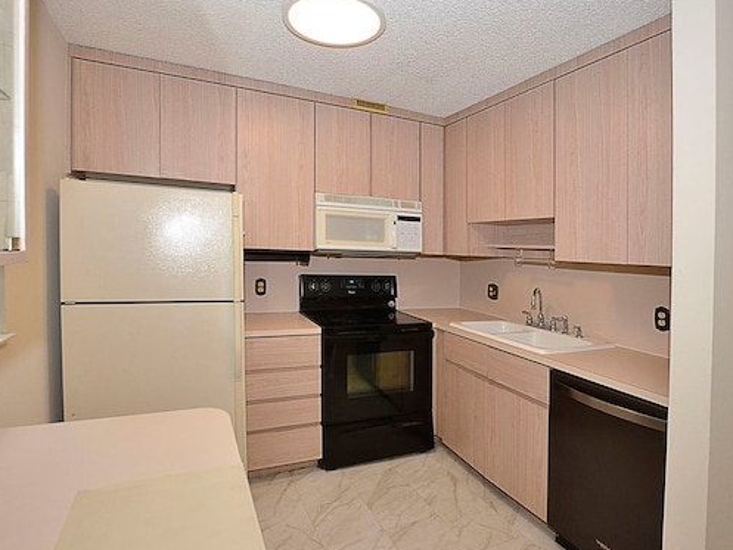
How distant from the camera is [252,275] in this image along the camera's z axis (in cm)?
315

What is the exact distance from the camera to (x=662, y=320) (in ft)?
7.05

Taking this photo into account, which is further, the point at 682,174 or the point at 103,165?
the point at 103,165

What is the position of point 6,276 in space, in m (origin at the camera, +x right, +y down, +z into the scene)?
(-1.23, 0.01, 1.59)

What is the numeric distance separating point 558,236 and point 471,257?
1.00 m

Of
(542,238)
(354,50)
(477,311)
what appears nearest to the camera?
(354,50)

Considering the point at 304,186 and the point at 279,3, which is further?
the point at 304,186

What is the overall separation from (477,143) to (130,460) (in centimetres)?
260

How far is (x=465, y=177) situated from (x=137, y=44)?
2.01 meters

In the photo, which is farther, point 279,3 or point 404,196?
point 404,196

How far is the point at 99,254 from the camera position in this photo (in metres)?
2.06

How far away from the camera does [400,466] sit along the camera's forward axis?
282cm

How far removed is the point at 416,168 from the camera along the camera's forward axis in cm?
319

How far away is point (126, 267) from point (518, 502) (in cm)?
223

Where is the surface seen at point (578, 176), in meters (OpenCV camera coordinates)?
(1.04, -0.48, 2.18)

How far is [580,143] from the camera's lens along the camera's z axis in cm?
217

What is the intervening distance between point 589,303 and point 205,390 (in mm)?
2158

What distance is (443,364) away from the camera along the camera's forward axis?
2.98 meters

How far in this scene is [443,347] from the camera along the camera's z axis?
2979 mm

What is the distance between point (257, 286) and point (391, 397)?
1.19 meters

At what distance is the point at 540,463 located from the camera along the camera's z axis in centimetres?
213

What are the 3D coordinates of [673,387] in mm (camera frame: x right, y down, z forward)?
(942, 344, 1344)

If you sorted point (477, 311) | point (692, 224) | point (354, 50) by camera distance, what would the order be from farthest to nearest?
point (477, 311) > point (354, 50) > point (692, 224)
